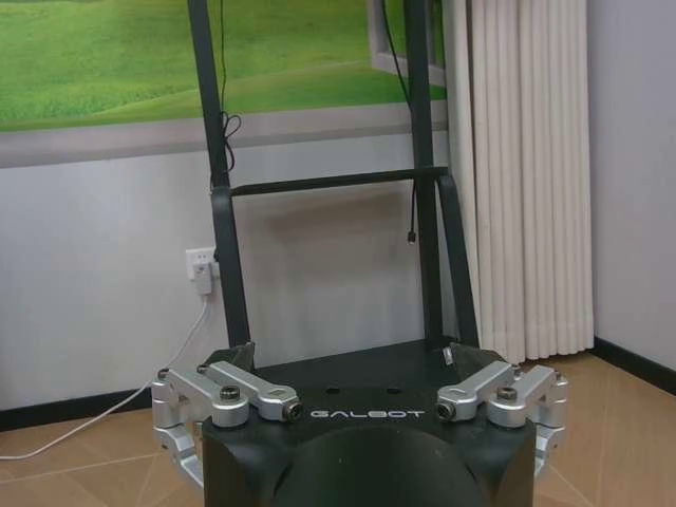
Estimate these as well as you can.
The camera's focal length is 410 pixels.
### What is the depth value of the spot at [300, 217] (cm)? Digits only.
117.1

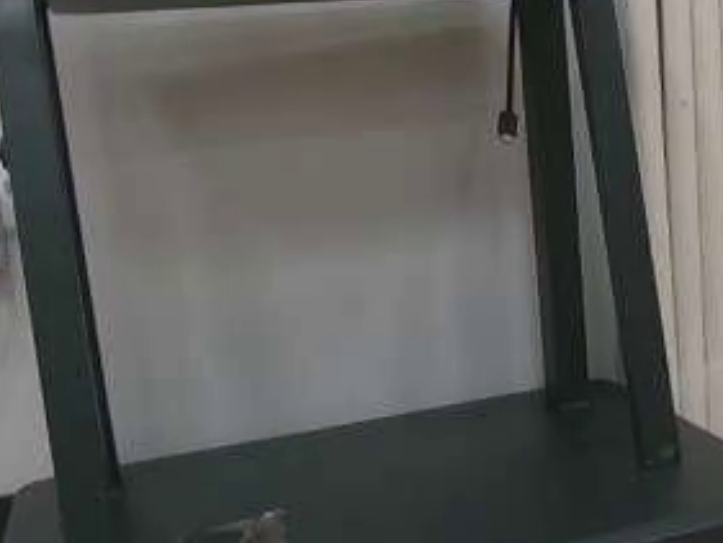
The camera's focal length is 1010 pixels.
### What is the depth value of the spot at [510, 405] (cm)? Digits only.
119.8

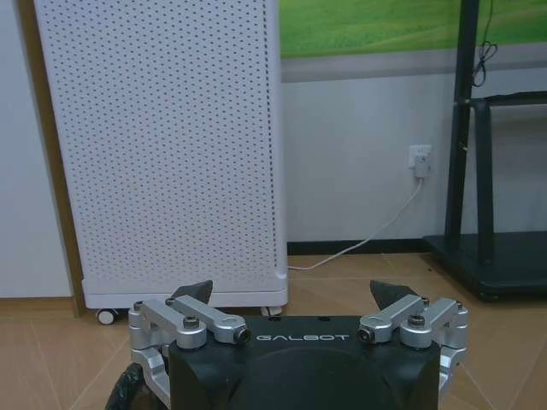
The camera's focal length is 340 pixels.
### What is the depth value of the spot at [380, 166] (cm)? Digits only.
133.0

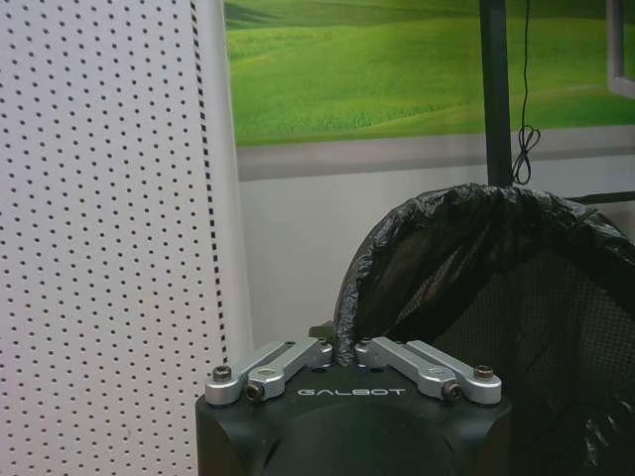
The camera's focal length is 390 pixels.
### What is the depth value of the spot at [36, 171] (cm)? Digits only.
43.4

